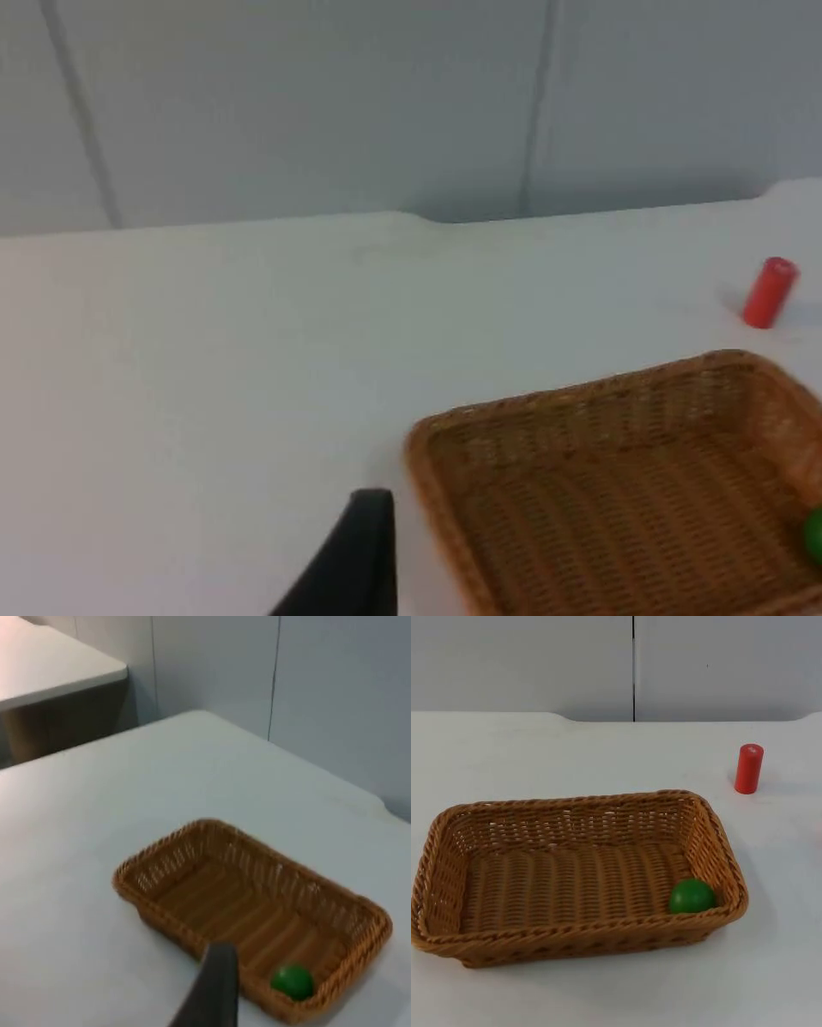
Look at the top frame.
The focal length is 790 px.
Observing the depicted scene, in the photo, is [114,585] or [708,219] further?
[708,219]

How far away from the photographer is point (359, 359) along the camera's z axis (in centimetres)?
64.8

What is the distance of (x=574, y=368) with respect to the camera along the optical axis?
657mm

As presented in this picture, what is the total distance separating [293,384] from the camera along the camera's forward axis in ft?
2.04

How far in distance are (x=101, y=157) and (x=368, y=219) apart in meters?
0.25

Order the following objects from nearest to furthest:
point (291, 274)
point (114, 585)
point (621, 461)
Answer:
point (114, 585) < point (621, 461) < point (291, 274)

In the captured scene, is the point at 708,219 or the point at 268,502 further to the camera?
the point at 708,219

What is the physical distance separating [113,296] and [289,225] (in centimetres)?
18.1

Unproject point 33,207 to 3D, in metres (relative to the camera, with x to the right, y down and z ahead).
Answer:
(-0.358, -0.108, 0.744)

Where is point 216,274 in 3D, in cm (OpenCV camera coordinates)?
(-18.1, -4.4, 71.4)

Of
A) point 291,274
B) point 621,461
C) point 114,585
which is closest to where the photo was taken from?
point 114,585

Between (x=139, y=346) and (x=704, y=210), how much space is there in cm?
58.5

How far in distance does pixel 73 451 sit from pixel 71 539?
0.07 meters

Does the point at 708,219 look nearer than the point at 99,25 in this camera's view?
No

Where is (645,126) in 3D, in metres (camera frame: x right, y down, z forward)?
(0.235, -0.201, 0.812)

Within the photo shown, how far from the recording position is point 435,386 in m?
0.63

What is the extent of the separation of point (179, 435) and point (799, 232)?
0.65 m

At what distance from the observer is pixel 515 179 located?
0.83 m

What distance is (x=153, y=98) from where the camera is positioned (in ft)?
2.27

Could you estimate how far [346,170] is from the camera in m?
0.78

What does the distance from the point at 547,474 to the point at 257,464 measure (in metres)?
0.21

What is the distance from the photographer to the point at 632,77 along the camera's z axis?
768mm

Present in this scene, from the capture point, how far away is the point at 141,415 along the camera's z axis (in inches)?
23.26
